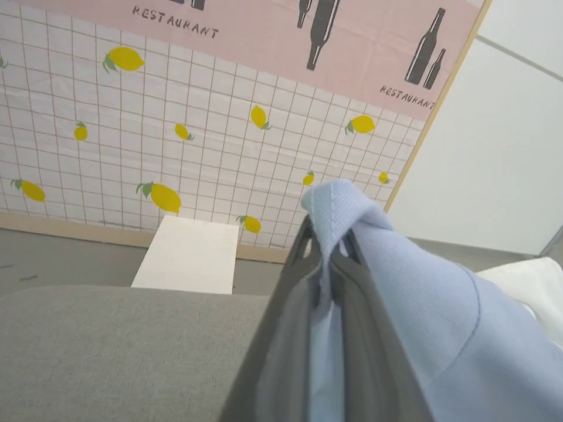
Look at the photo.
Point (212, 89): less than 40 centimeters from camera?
Nope

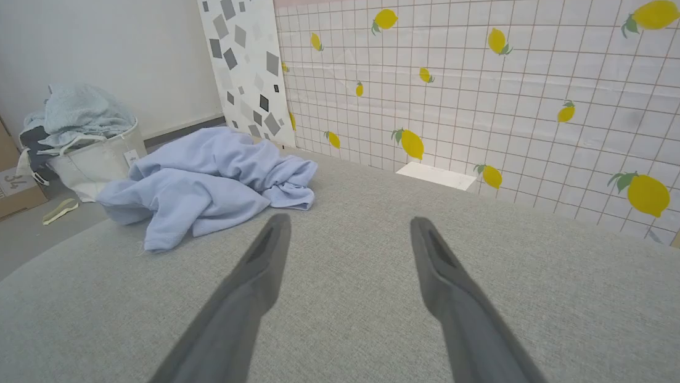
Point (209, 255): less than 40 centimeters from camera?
Yep

